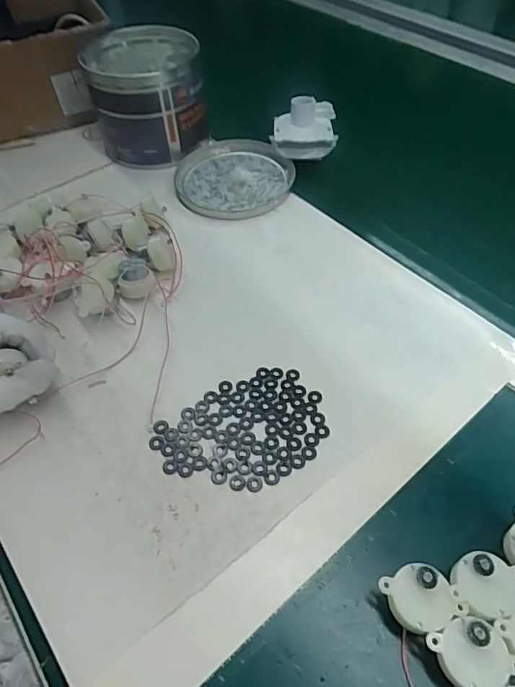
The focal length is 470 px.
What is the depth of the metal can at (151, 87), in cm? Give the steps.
Opposite edges: (143, 25), (143, 166)
Real size ≈ 16.5 cm
Apparent size = 166 - 25 = 141 px
Depth = focal length · real size / apparent size = 470 · 16.5 / 141 = 55.0 cm
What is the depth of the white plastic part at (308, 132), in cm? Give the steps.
Opposite edges: (269, 137), (338, 137)
Real size ≈ 8.1 cm
Apparent size = 338 - 269 = 69 px
Depth = focal length · real size / apparent size = 470 · 8.1 / 69 = 55.2 cm
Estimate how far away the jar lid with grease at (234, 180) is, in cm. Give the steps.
Opposite edges: (173, 180), (295, 180)
Real size ≈ 13.7 cm
Apparent size = 295 - 173 = 122 px
Depth = focal length · real size / apparent size = 470 · 13.7 / 122 = 52.8 cm
